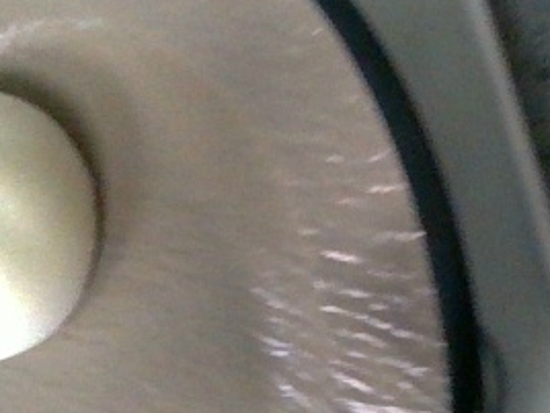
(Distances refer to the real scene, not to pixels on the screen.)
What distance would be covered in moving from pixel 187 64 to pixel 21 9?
0.160 ft

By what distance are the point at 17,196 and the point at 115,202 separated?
2.5cm

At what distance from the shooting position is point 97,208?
0.202 meters

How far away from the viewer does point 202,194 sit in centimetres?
18.9

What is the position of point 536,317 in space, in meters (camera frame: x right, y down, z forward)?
(0.051, 0.021, 0.152)

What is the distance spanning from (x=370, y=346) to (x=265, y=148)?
0.046 metres

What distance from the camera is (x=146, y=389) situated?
0.636ft

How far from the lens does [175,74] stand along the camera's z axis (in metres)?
0.185

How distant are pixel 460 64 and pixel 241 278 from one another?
66 mm

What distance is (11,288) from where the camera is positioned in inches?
7.12

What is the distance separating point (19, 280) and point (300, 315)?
6.0cm

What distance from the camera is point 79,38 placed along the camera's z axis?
0.200 metres

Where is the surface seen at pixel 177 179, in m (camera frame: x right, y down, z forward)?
(-0.021, -0.006, 0.192)

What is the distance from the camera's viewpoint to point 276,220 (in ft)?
0.574

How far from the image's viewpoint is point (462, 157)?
16.6 cm

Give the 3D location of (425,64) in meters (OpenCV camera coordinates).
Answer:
(0.032, -0.030, 0.174)

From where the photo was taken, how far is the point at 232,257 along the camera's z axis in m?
0.184
